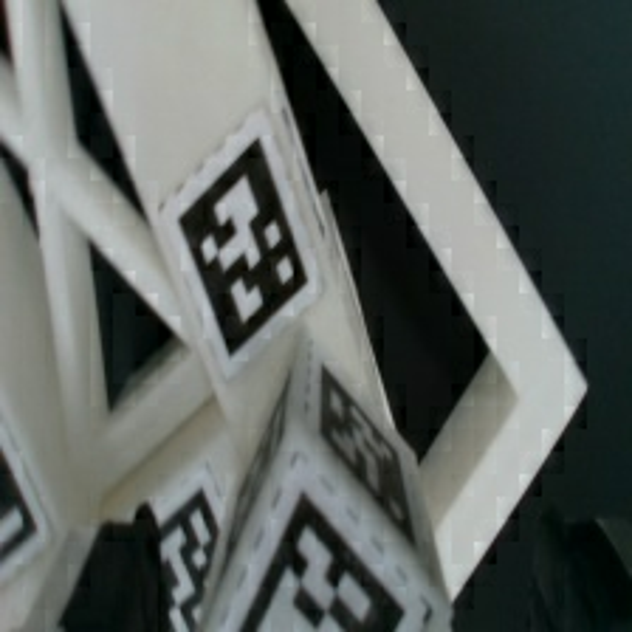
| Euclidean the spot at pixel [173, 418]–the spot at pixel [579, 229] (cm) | 17.9 |
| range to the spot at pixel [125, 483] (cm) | 11.2 |
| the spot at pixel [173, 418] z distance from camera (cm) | 11.0 |
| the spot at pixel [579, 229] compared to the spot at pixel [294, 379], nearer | spot at pixel [294, 379] |
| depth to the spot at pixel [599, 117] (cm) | 19.1 |
